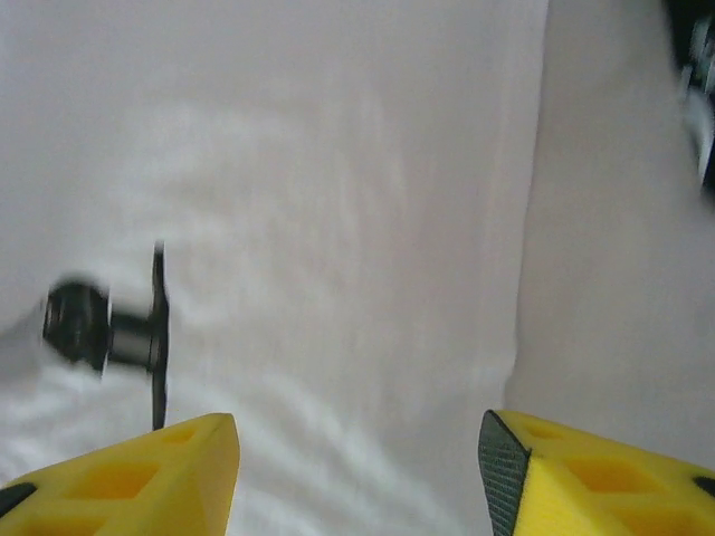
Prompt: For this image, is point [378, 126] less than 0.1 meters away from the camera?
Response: No

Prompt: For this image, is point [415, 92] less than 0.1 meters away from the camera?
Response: No

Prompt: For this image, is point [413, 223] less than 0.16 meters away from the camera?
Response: No

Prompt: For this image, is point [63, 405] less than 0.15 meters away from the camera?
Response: No

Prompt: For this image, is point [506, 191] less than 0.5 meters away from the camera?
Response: Yes

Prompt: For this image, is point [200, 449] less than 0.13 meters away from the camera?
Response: Yes

